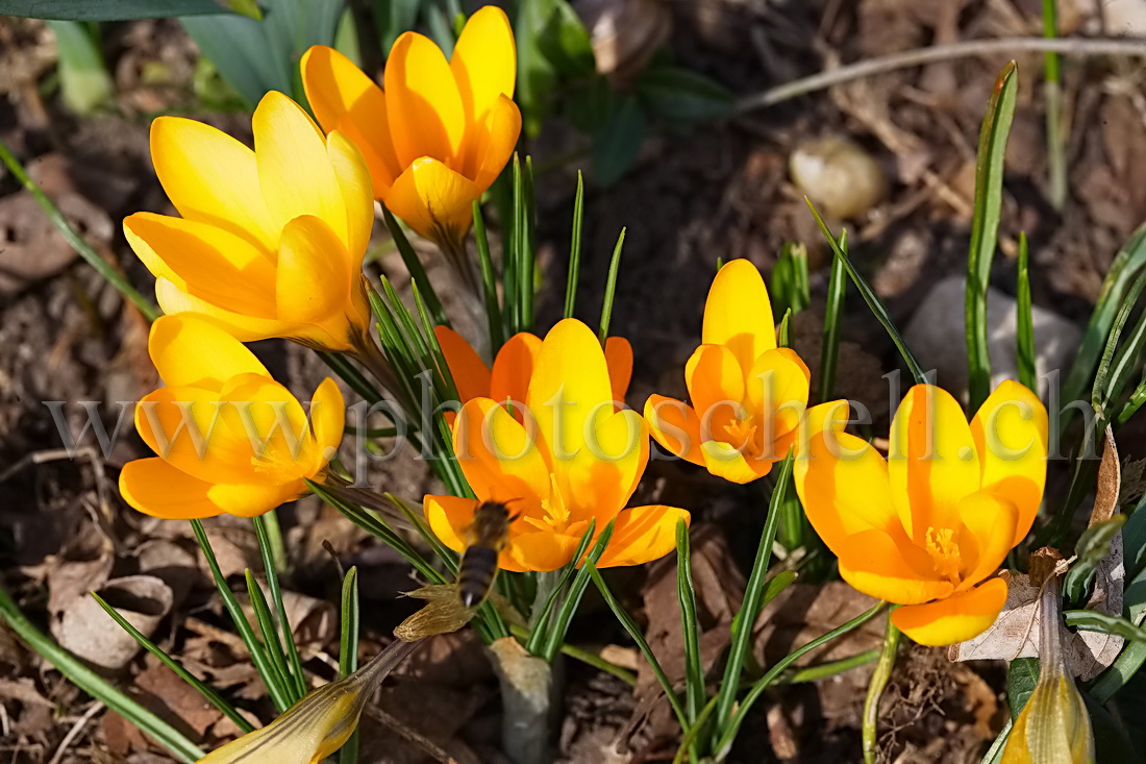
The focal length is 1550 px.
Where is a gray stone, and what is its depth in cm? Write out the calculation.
Pixel: (1001, 337)
Opposite edges: (905, 329), (1077, 348)
Apparent size = √((1077 - 905)² + (348 - 329)²) = 173 px
Real size ≈ 4.0 cm
Depth = focal length × real size / apparent size = 1550 × 4.0 / 173 = 35.8 cm
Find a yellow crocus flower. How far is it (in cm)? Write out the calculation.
Pixel: (262, 227)
Opposite edges: (156, 120), (371, 344)
Apparent size = √((371 - 156)² + (344 - 120)²) = 310 px
Real size ≈ 5.3 cm
Depth = focal length × real size / apparent size = 1550 × 5.3 / 310 = 26.5 cm
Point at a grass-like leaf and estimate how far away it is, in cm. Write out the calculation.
Pixel: (988, 229)
Opposite edges: (971, 409), (1012, 60)
Apparent size = √((1012 - 971)² + (409 - 60)²) = 351 px
Real size ≈ 6.8 cm
Depth = focal length × real size / apparent size = 1550 × 6.8 / 351 = 30.0 cm
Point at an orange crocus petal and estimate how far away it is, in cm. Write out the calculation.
Pixel: (1013, 448)
Opposite edges: (1005, 380), (1023, 537)
Apparent size = √((1023 - 1005)² + (537 - 380)²) = 158 px
Real size ≈ 2.6 cm
Depth = focal length × real size / apparent size = 1550 × 2.6 / 158 = 25.5 cm
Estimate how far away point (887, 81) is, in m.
0.43
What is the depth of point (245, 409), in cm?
25.2
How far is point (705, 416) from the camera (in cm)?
26.7
